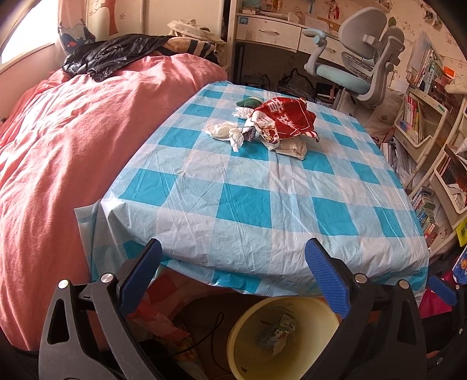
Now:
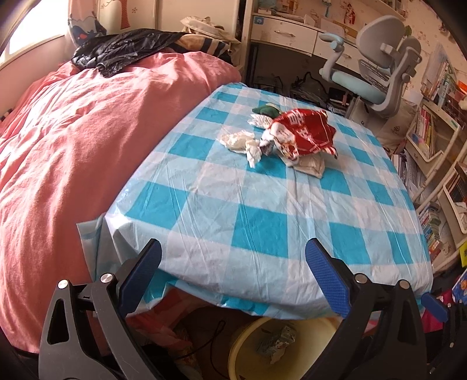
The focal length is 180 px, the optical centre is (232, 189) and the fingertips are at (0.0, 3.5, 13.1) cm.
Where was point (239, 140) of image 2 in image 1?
[222, 129]
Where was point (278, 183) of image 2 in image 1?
[260, 164]
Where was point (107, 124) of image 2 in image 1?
[101, 122]
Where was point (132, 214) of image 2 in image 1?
[125, 196]
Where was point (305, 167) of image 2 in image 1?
[287, 150]
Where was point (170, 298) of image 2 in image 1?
[164, 283]
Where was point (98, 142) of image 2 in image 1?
[93, 137]
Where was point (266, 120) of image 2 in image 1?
[249, 112]
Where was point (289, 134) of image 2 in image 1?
[269, 120]
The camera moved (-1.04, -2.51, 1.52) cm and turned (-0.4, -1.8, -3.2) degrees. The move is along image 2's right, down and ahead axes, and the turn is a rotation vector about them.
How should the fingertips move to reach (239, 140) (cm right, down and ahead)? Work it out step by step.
Same point in image 1: (222, 129)
Lens distortion: too large to triangulate
Estimated depth ≈ 25.1 cm
Right of the camera ≈ 1.0 cm
Down from the camera ≈ -7.0 cm
From the fingertips = (right, down, depth) - fingertips = (1.0, -7.0, 25.1) - (0.0, 3.5, 13.1) = (1.0, -10.5, 12.0) cm
Would closing now pinch that exact spot? no
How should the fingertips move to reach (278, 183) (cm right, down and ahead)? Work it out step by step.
Same point in image 1: (260, 164)
Lens distortion: small
Without the rotation = (260, 164) rotated by (0.4, 1.8, 3.2) degrees = (267, 164)
Shift in y = 164 - 183 = -19 px
Pixels from centre = 164 - 189 = -25 px
Depth = (focal length · move down - pixels from centre · move ahead) / shift = (180 · (-2.51) - (-25) · 1.52) / (-19) = (-451.8 - (-38)) / (-19) = -413.8 / (-19) = 21.8 cm
Right of the camera = (x - centre x) · depth / focal length = (278 - 232) · 21.8 / 180 = 5.6 cm
Down from the camera = (y - centre y) · depth / focal length = (183 - 189) · 21.8 / 180 = -0.7 cm
From the fingertips = (right, down, depth) - fingertips = (5.6, -0.7, 21.8) - (0.0, 3.5, 13.1) = (5.6, -4.2, 8.7) cm
Would closing now pinch that exact spot? no
